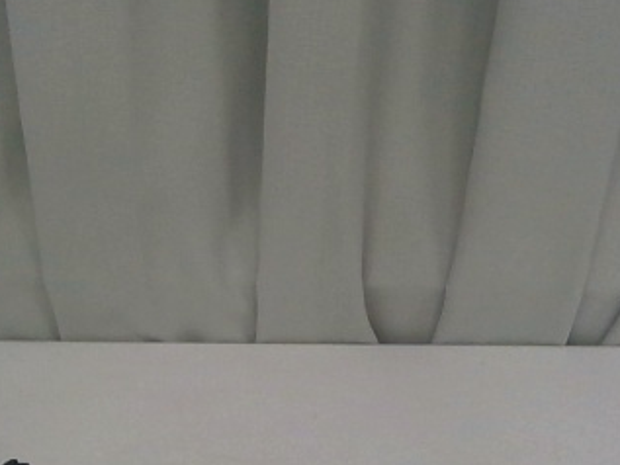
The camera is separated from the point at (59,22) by 420 mm.
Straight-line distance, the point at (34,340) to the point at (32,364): 29 mm.
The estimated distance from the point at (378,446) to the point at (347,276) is 118 mm.
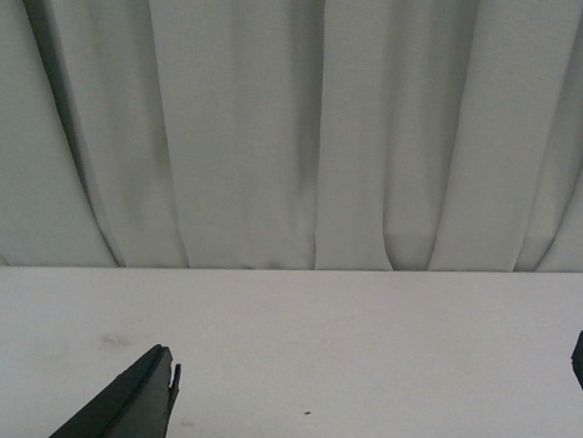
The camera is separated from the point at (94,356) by 475 mm.
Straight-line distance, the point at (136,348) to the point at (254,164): 211 mm.
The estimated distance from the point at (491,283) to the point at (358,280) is 150 mm.
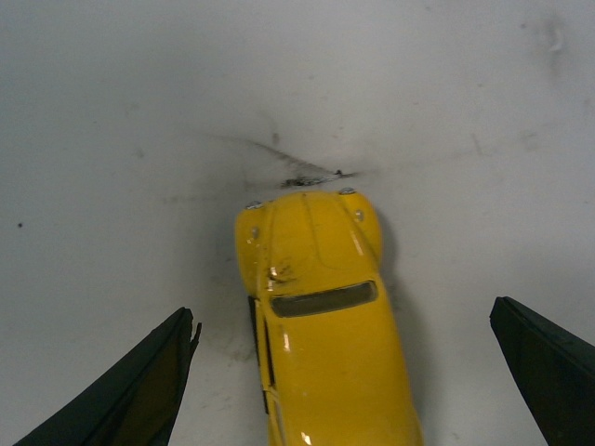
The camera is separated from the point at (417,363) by 138 mm.
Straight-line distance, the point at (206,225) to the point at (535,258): 134 mm.
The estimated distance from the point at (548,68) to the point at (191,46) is 166 mm.
